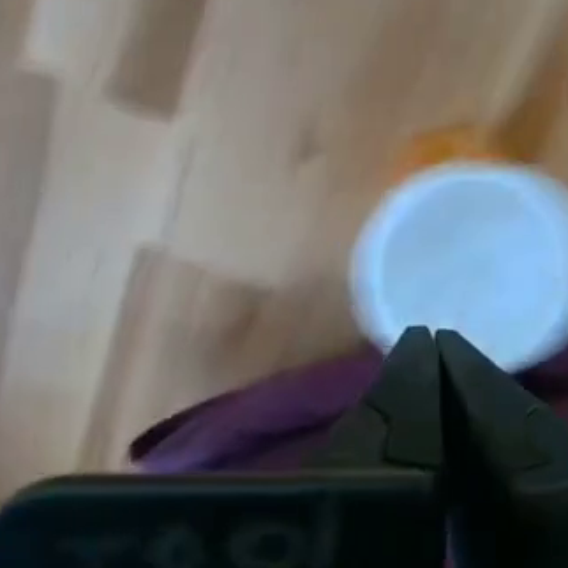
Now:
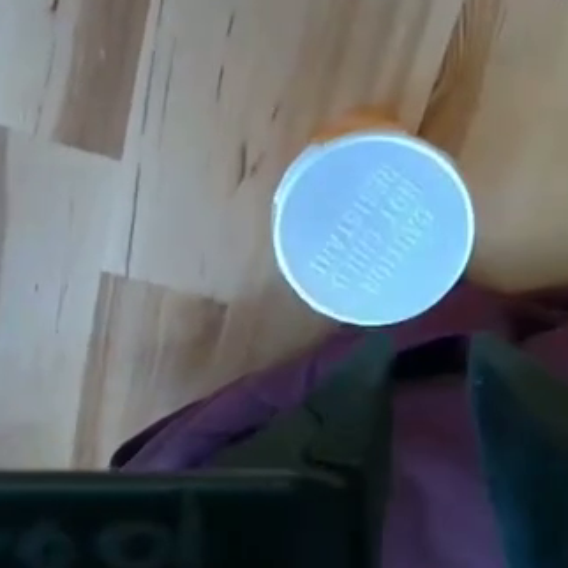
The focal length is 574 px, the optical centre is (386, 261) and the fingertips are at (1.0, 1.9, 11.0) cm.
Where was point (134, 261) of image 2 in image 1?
[176, 237]
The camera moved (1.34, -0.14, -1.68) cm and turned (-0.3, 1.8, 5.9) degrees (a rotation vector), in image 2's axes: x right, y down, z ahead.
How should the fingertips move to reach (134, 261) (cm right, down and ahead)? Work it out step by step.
In image 1: (176, 237)
Lens distortion: small
Corrected for the turn = (176, 237) rotated by (0.3, -1.8, -5.9) degrees = (154, 257)
Parallax in x = 154 − 134 = 20 px
Pixels from centre = 154 − 386 = -232 px
Depth = (focal length × move right − pixels from centre × move ahead) / parallax = (574 × 1.34 − (-232) × (-1.68)) / 20 = (769.16 − 389.76) / 20 = 379.4 / 20 = 19.0 cm
Right of the camera = (x − centre x) × depth / focal length = (134 − 386) × 19.0 / 574 = -8.3 cm
Down from the camera = (y − centre y) × depth / focal length = (261 − 261) × 19.0 / 574 = 0.0 cm
From the fingertips = (right, down, depth) − fingertips = (-8.3, 0.0, 19.0) − (1.0, 1.9, 11.0) = (-9.3, -1.9, 8.0) cm
Would closing now pinch that exact spot? no
